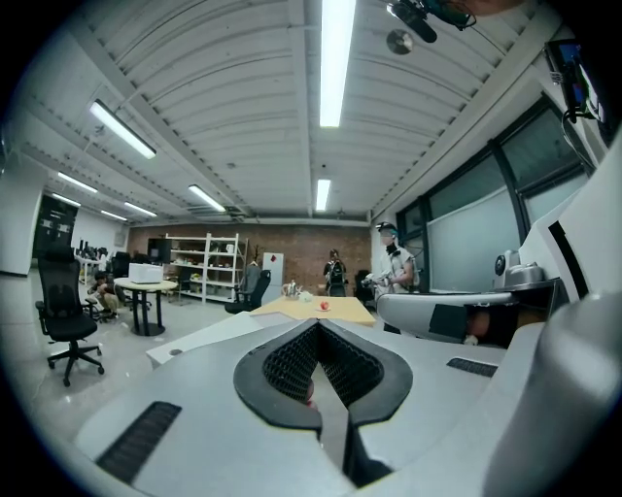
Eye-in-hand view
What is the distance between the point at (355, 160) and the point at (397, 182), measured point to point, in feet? 3.6
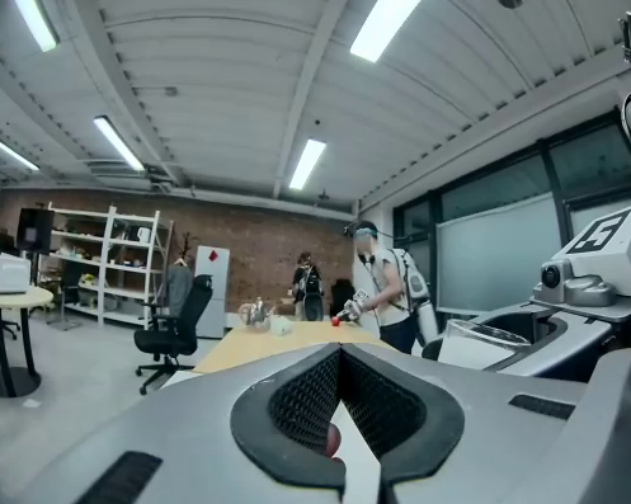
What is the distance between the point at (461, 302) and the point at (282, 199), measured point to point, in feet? 12.4
